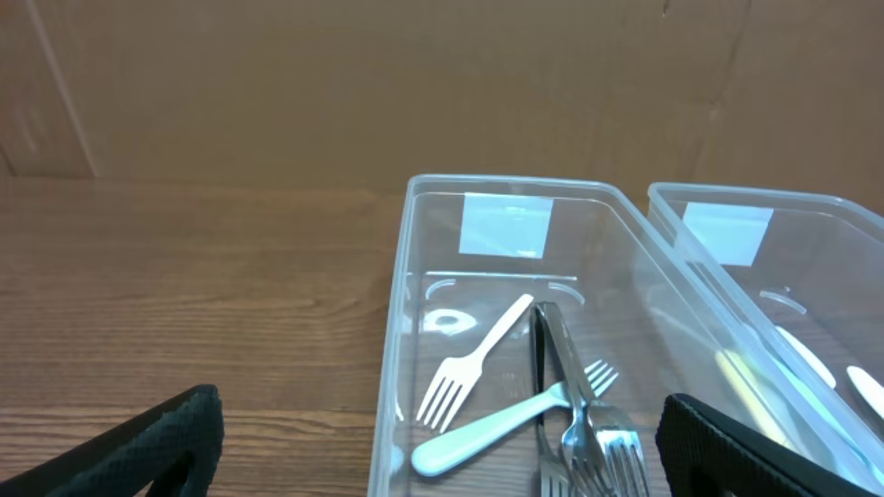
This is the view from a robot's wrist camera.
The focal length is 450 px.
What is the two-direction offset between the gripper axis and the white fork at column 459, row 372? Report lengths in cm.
right by 1.1, down by 13.6
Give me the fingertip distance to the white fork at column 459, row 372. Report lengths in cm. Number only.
21.5
